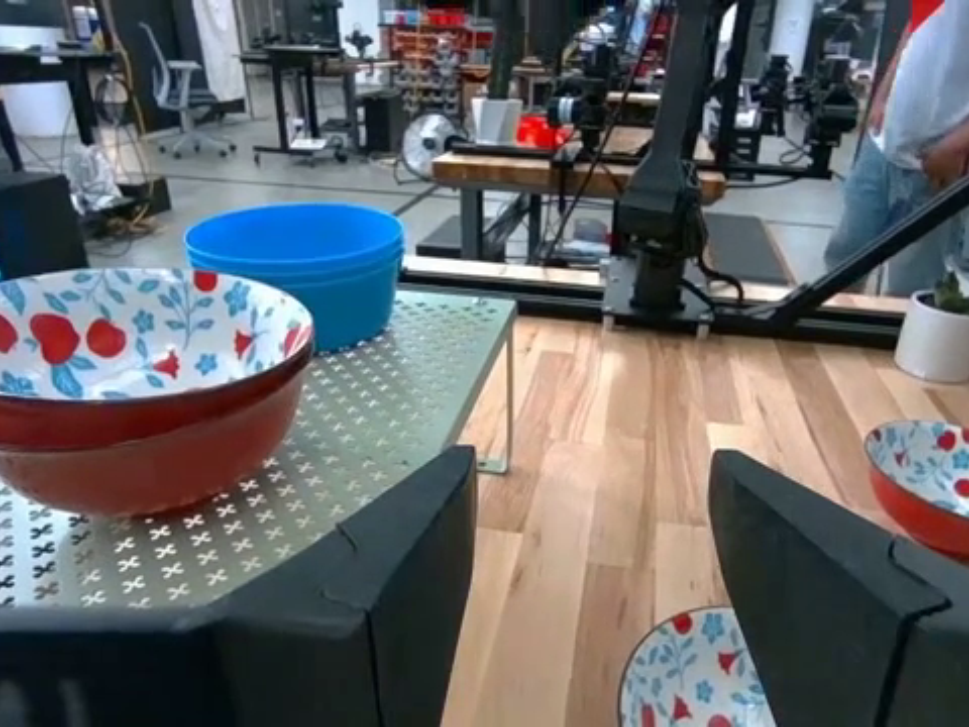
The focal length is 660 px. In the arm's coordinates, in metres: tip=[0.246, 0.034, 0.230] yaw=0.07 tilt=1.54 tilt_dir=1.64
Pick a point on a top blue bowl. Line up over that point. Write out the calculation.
Top blue bowl: at (319, 235)
Spot straight below the gripper: below the image
Gap right in the image ≈ -0.158 m
Gap up in the image ≈ 0.330 m
Image right, in the arm's axes = (cos(yaw), sin(yaw)) = (cos(0.07), sin(0.07)) = (0.998, 0.070)
Image up, in the arm's axes = (-sin(yaw), cos(yaw)) = (-0.070, 0.998)
Move = gap right × image right + gap up × image up = -0.158 × (0.998, 0.070) + 0.330 × (-0.070, 0.998) = (-0.181, 0.318) m
New position = tip + move = (0.246, 0.034) + (-0.181, 0.318) = (0.065, 0.352) m
Length of the move = √((-0.181)² + 0.318²) = 0.366 m
Already lined up (within 0.02 m)? 0.366 ≥ 0.02, so no
